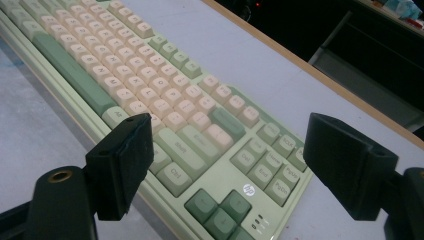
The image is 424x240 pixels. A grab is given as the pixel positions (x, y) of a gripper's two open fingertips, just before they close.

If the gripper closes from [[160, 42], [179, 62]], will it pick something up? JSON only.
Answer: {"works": false, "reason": "too_narrow"}

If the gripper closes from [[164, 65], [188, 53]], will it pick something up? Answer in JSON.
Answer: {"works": true}

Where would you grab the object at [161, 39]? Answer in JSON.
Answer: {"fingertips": [[155, 56], [182, 48]]}

